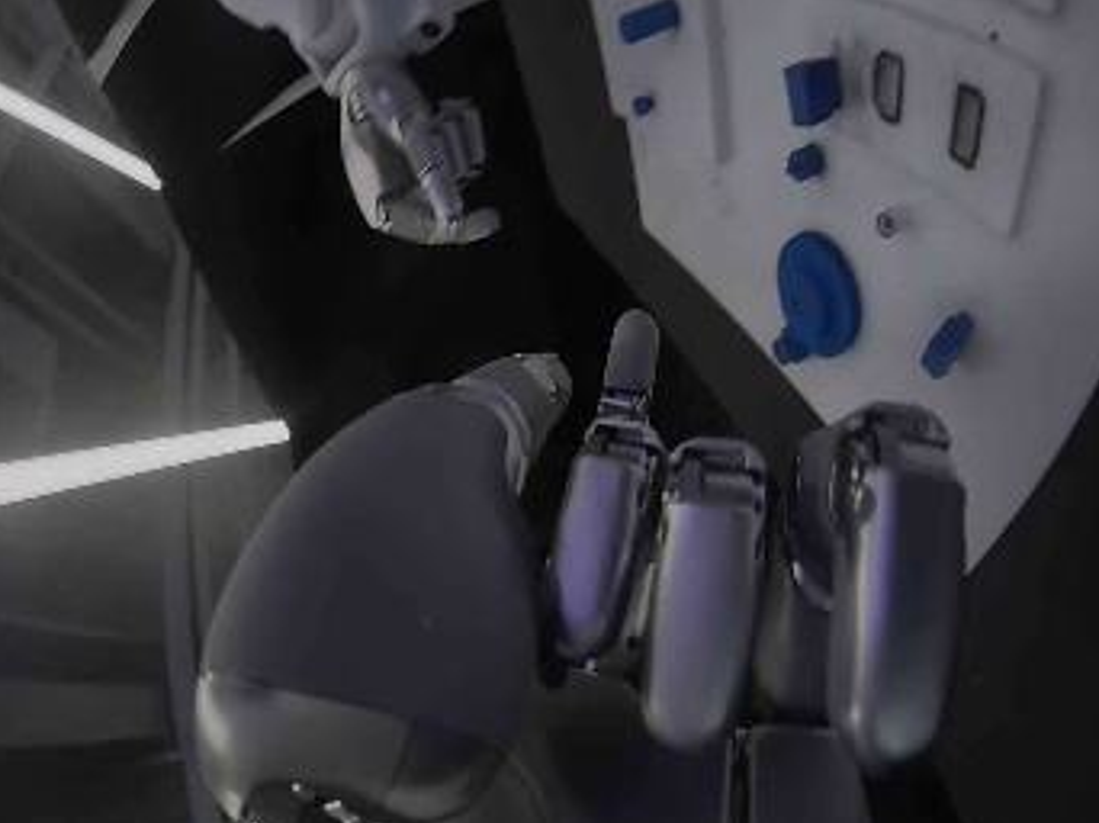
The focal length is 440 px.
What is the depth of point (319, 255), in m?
1.004
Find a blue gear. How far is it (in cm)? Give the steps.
Pixel: (817, 290)
Edges: (817, 236), (817, 355)
Span in the image = 355 − 236 = 119 px
Actual span ≈ 5.6 cm
Depth = focal length × actual span ÷ span in the image = 440 × 5.6 ÷ 119 = 20.7 cm
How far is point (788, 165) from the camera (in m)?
0.184
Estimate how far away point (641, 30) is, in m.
0.215
